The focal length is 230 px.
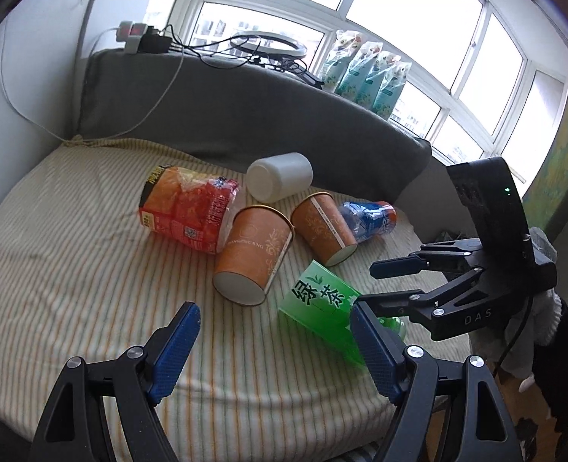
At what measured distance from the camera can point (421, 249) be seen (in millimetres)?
217

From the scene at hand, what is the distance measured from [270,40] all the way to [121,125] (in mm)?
575

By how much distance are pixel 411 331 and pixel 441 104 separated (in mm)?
1513

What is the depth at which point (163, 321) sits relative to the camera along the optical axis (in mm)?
174

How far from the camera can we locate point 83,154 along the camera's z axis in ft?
0.970

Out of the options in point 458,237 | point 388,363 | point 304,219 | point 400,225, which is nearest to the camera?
point 388,363

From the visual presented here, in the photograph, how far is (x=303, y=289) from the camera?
0.639 feet

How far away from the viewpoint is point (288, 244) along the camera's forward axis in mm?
244

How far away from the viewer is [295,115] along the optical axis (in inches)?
16.69

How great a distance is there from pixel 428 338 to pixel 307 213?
253 mm

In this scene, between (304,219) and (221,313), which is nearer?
(221,313)

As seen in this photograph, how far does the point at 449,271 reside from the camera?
17.3cm

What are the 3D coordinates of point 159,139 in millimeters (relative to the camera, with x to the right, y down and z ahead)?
(-245, -184, 395)

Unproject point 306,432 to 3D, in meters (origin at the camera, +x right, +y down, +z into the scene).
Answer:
(0.021, 0.164, 0.139)

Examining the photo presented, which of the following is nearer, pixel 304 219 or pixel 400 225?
pixel 304 219

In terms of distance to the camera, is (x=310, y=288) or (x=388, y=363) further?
(x=310, y=288)

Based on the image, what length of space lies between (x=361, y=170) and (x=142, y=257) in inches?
19.04

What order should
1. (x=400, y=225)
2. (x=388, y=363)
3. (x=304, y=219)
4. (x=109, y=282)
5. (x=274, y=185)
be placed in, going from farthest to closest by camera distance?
(x=400, y=225) → (x=274, y=185) → (x=304, y=219) → (x=109, y=282) → (x=388, y=363)

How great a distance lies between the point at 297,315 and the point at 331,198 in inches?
7.06

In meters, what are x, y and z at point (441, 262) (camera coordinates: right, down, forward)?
(0.146, 0.027, 0.180)

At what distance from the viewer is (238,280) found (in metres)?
0.192

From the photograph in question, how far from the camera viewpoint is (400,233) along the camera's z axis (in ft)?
1.520

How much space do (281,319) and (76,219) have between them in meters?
0.277
